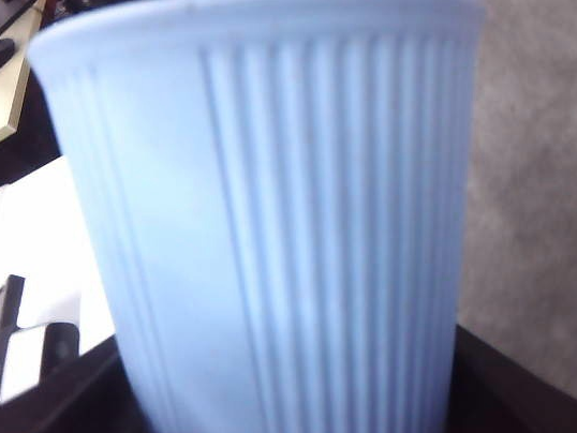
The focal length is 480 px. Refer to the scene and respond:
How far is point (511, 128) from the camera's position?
0.30 metres

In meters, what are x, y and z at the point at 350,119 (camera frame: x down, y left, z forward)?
(-0.012, -0.008, 0.062)

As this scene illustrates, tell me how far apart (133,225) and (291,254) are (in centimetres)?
2.3

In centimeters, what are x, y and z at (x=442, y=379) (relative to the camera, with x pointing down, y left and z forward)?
(3.1, -2.9, 9.2)

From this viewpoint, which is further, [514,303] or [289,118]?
[514,303]

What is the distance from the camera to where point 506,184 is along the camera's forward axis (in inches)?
11.01

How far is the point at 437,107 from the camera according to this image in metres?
0.07

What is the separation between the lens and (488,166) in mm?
291

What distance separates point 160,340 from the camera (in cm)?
7.7

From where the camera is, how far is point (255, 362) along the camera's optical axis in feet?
0.24

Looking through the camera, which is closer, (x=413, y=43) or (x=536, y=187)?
(x=413, y=43)

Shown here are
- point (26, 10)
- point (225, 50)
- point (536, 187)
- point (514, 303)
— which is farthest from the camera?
point (26, 10)

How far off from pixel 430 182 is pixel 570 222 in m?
0.22

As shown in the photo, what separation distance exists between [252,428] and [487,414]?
0.04m

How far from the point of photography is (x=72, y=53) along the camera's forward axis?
0.06 metres

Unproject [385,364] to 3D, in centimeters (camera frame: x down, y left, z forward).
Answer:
(2.3, -1.5, 7.7)

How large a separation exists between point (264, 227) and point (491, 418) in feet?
0.19

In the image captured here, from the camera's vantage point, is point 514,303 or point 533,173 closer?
point 514,303

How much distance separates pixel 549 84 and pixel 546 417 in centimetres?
28.0

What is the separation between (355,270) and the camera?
0.07 meters

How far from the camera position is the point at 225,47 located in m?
0.06

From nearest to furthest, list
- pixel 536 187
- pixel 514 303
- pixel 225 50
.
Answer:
pixel 225 50, pixel 514 303, pixel 536 187
